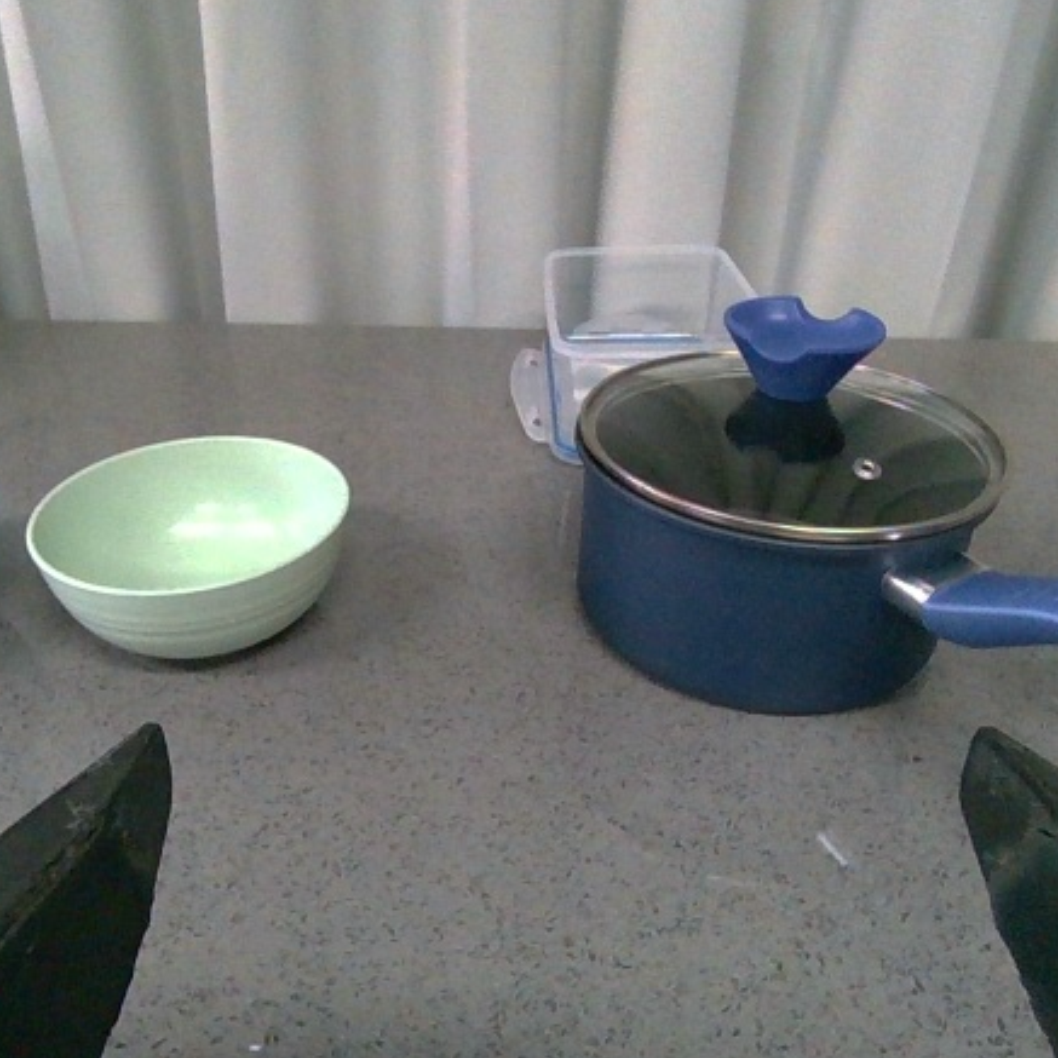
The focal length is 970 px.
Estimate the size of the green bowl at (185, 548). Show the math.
Physical size: about 12.5 cm
Opposite edges: (27, 547), (337, 547)
Apparent size = 337 - 27 = 310 px
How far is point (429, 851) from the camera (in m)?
0.320
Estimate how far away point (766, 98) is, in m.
0.689
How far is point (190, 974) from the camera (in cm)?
28.2
